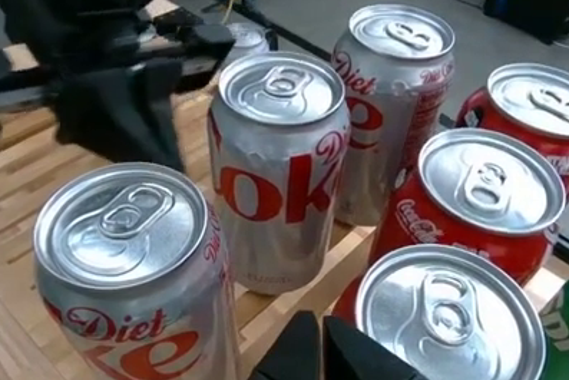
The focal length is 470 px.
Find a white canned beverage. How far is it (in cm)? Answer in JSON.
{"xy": [132, 284], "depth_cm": 13.3}
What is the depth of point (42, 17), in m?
0.248
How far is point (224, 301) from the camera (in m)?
0.169
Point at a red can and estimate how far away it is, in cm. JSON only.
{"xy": [538, 105], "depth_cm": 19.7}
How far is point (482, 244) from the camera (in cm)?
15.9
